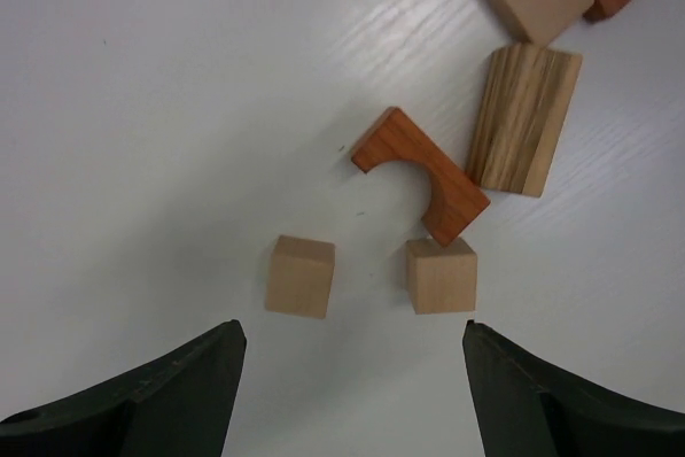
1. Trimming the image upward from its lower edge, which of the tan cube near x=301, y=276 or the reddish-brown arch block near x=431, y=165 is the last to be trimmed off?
the reddish-brown arch block
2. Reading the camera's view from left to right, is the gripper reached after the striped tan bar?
no
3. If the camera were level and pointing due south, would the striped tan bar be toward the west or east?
west
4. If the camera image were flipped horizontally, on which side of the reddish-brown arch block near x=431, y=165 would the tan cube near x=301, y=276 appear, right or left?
right
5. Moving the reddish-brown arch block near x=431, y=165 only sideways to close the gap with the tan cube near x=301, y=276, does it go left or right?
left
